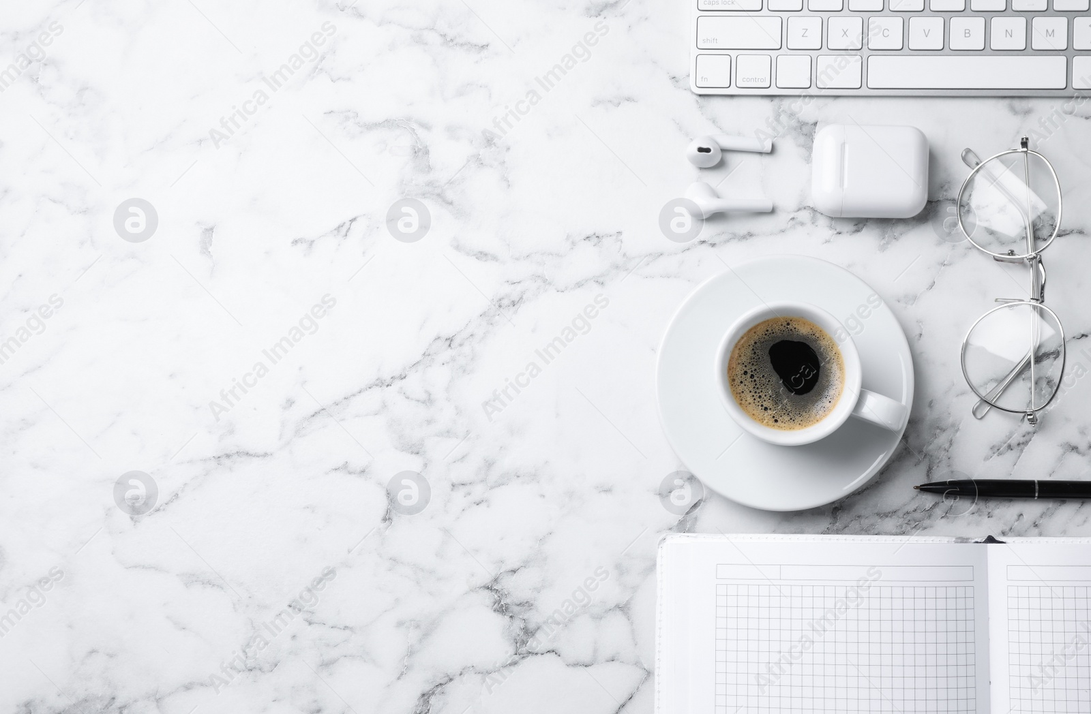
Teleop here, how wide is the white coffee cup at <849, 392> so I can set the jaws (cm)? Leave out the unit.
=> 5.8
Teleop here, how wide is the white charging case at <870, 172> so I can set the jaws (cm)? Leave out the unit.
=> 4.2
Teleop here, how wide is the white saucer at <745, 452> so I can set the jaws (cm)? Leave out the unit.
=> 11.7
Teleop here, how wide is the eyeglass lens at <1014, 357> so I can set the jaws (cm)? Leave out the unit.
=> 4.7
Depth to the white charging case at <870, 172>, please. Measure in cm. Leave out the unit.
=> 40.1
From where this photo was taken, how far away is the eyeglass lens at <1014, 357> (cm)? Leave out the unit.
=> 40.7
